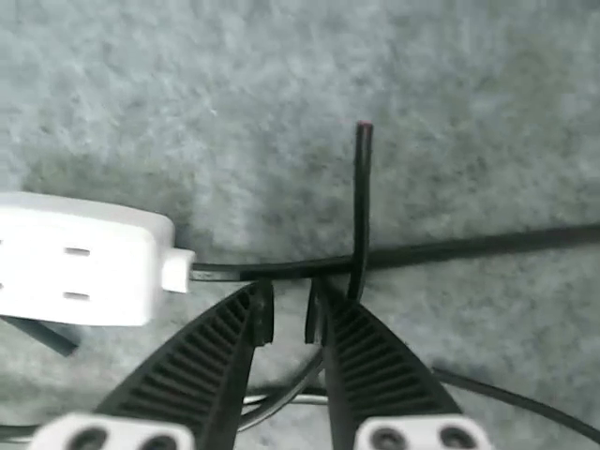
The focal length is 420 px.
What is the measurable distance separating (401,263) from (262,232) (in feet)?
0.154

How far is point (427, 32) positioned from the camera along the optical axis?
0.129 meters

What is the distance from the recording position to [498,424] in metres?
0.145

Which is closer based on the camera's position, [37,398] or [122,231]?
[122,231]

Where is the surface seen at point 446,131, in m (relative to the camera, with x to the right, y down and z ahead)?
(0.047, -0.028, 0.133)

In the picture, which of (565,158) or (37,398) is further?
(37,398)

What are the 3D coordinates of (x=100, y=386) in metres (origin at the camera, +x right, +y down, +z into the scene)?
(-0.072, 0.062, 0.159)

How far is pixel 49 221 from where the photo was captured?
12.4cm

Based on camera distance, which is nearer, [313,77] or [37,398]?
[313,77]

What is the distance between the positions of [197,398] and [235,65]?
0.099 metres

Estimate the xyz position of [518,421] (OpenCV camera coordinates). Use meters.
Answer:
(0.076, 0.068, 0.144)

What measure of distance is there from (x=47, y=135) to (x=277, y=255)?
8.9 centimetres

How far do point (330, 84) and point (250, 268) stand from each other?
6.4 centimetres

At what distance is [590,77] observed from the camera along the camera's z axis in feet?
0.413

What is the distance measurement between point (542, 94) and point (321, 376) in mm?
115

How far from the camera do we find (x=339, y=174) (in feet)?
0.454

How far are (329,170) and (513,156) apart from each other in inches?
2.22

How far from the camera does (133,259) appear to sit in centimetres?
12.4

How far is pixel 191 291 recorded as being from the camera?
5.85 inches

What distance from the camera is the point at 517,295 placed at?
0.138 meters

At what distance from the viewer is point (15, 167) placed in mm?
149
